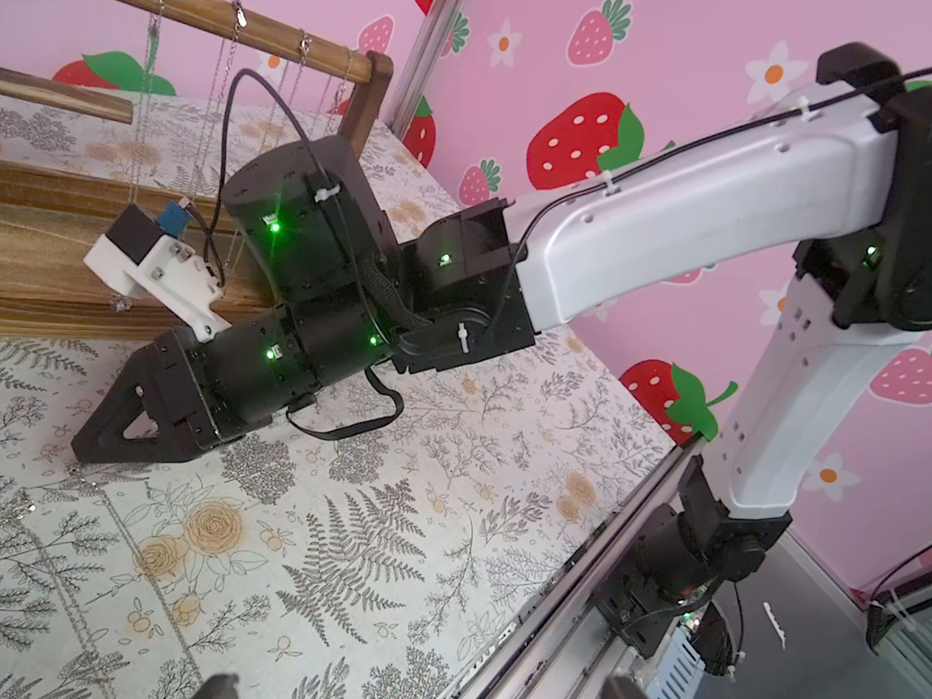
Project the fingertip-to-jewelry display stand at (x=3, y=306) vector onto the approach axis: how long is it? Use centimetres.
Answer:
It's 30.7 cm.
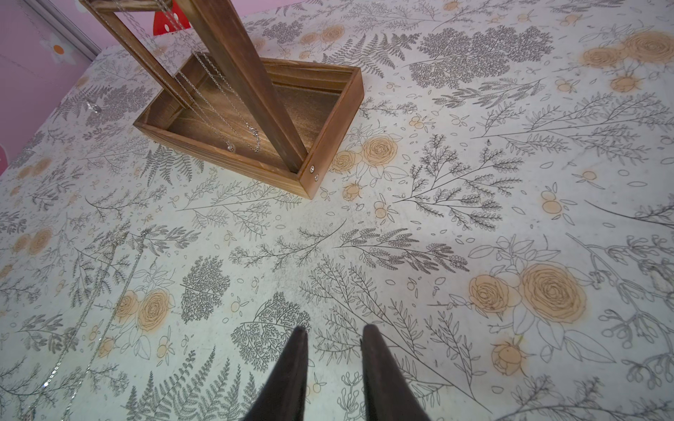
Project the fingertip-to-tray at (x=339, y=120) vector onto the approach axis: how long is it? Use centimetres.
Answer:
It's 21.3 cm.
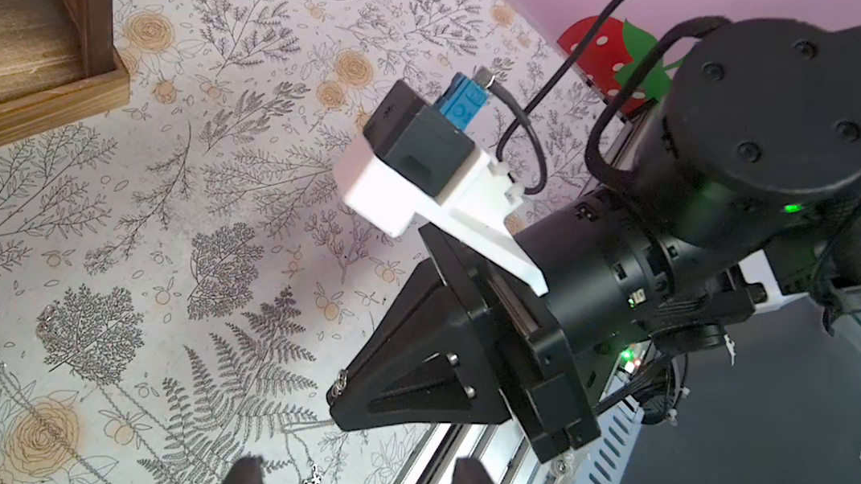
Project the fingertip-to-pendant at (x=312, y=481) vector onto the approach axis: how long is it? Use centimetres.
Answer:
It's 17.0 cm.
